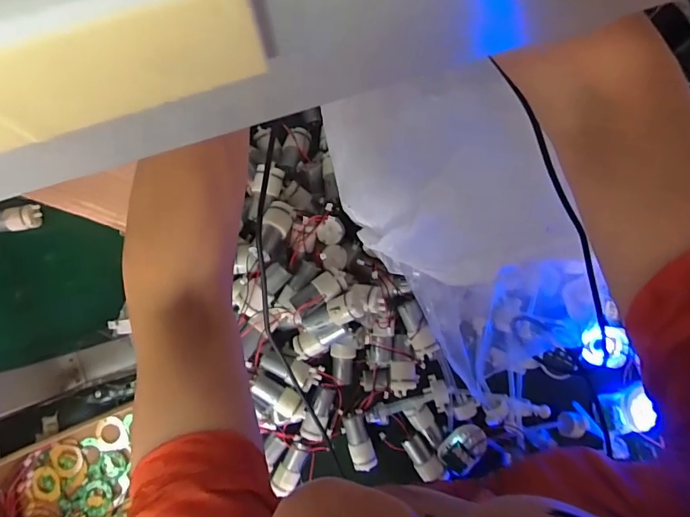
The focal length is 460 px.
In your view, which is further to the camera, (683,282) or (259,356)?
(259,356)

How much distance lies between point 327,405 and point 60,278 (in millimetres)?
355

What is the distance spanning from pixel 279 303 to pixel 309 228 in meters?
0.08

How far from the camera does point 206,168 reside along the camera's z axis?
279 millimetres

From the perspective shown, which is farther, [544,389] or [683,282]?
[544,389]

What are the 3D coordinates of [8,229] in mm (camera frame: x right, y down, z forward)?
(-391, -33, 531)

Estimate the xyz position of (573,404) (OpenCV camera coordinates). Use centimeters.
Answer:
(27.0, 17.2, 53.9)

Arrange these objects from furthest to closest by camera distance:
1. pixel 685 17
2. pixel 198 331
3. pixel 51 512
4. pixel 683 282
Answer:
pixel 51 512 → pixel 685 17 → pixel 198 331 → pixel 683 282

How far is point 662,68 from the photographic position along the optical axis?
20.3 centimetres

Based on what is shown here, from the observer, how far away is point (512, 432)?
0.53m

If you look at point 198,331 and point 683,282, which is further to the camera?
point 198,331

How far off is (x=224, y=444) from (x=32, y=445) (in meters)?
0.42

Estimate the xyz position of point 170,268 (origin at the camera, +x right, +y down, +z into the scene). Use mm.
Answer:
(-105, 6, 276)

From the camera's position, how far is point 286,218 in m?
0.48

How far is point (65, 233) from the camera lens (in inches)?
21.39

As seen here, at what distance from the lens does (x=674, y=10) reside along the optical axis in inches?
17.93

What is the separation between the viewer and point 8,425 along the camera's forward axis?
0.52 meters

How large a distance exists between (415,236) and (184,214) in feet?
0.61

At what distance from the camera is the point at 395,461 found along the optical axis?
26.11 inches

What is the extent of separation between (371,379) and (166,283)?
0.32 metres

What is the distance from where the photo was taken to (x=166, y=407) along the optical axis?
255mm

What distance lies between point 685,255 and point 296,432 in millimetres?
439

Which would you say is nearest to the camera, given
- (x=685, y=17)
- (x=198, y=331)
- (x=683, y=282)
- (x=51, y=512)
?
(x=683, y=282)
